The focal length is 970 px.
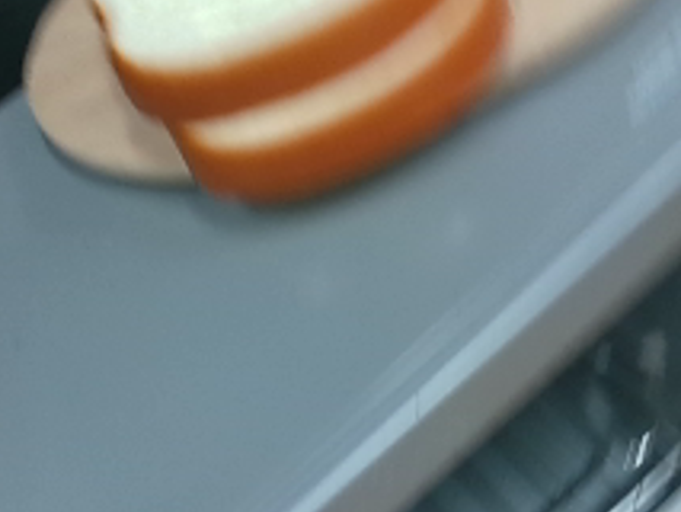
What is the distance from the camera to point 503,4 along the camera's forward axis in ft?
0.85

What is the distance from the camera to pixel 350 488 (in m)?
0.24

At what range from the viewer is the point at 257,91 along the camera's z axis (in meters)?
0.24

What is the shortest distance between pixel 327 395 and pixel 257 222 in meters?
0.06

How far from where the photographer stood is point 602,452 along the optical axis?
392 millimetres

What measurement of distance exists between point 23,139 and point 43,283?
0.196 ft

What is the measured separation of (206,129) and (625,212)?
0.361 feet

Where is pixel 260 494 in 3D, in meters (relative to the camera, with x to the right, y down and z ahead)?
(-0.019, 0.058, 0.237)

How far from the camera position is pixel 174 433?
251 millimetres

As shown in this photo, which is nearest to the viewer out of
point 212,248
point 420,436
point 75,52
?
point 420,436

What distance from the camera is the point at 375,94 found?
0.24m

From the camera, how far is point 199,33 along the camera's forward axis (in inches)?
9.50

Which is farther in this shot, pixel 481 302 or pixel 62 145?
pixel 62 145

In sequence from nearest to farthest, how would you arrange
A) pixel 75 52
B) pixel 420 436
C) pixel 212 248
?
pixel 420 436
pixel 212 248
pixel 75 52

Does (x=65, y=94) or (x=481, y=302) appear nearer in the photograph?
(x=481, y=302)

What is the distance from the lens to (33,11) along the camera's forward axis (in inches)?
18.49

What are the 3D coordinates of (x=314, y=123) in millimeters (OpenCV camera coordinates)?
(-6, -33, 246)

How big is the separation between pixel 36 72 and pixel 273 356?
132 mm

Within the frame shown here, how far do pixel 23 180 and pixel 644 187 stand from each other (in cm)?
18.8

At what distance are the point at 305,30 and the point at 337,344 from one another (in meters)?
0.08

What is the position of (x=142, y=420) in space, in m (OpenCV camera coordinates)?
(-0.052, 0.043, 0.255)

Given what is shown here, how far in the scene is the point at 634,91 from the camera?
0.872 ft

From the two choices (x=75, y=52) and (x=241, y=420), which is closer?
(x=241, y=420)
